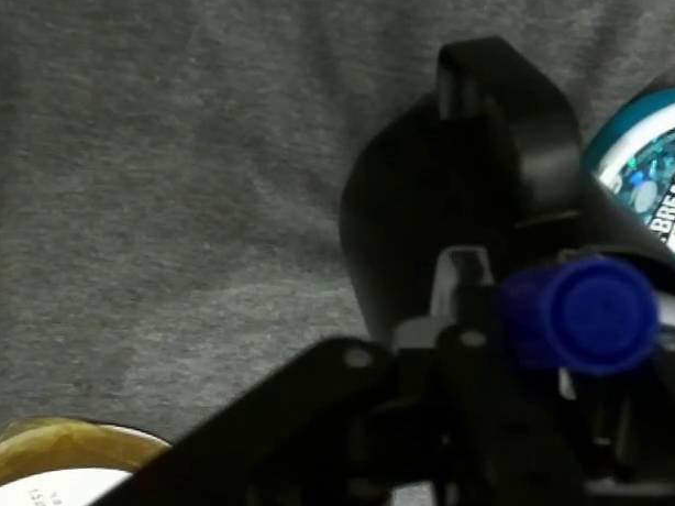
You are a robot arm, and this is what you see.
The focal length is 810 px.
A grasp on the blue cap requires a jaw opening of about 0.026 m.
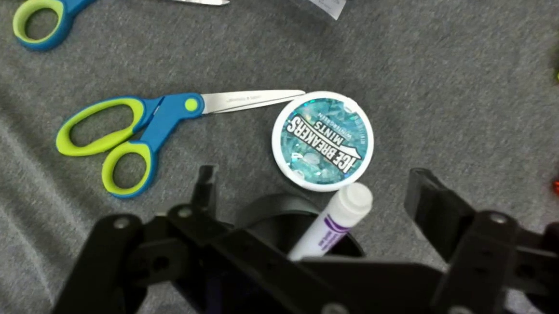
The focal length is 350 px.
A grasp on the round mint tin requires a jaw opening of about 0.077 m.
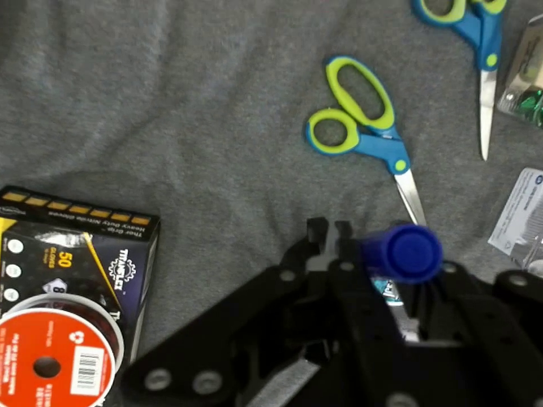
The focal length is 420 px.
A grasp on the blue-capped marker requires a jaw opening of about 0.018 m.
